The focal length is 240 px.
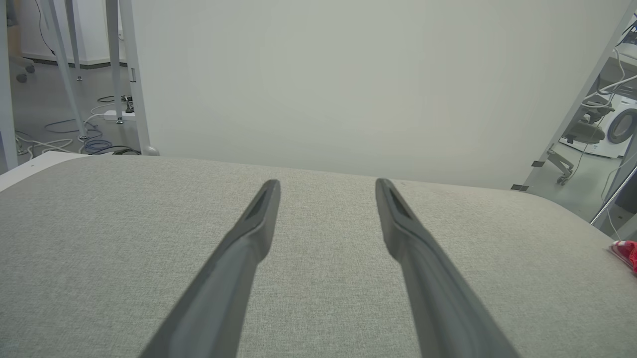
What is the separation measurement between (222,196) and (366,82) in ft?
1.502

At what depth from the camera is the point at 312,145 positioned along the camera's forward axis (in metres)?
0.702

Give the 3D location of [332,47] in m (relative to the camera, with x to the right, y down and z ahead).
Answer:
(0.034, -0.294, 0.580)

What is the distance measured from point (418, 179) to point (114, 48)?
1502mm

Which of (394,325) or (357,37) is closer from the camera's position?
(394,325)

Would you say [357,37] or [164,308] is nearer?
[164,308]

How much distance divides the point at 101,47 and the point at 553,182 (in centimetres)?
408.4

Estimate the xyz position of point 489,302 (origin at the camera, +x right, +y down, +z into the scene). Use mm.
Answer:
(191, 148, 263)

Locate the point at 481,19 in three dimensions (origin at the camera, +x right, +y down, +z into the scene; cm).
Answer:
(38.5, -35.7, 55.6)

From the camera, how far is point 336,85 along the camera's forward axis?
2.041 feet

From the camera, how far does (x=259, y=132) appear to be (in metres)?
0.679

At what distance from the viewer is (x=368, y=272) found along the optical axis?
0.888 feet

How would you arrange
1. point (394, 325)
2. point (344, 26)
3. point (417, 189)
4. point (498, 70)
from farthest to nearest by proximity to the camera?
point (498, 70), point (344, 26), point (417, 189), point (394, 325)

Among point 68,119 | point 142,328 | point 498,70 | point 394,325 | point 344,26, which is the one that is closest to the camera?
point 142,328

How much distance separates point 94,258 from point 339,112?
0.564m

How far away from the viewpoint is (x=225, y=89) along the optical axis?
24.45 inches

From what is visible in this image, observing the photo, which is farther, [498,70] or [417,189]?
[498,70]

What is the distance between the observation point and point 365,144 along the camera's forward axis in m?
0.702

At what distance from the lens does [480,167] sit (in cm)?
75.6

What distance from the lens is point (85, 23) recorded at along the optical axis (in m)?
2.038

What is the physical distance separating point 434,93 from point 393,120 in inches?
4.86

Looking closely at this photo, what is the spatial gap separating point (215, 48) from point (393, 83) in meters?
0.447

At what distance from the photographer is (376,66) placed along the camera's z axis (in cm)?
60.3
